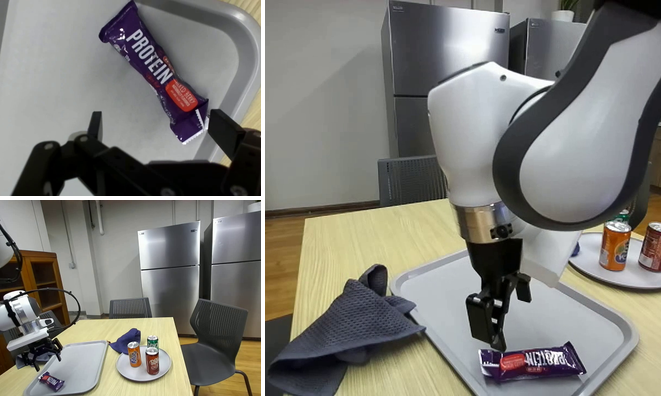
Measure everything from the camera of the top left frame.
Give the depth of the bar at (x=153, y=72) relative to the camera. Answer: It's about 7.6 in away.
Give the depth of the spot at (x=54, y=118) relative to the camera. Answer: It's about 9.8 in away.
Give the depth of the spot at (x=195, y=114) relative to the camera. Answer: It's about 8.1 in away.
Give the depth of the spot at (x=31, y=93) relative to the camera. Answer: It's about 9.7 in away.
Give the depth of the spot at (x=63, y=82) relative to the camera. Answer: It's about 9.3 in away.
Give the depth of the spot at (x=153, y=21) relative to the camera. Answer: It's about 8.3 in away.
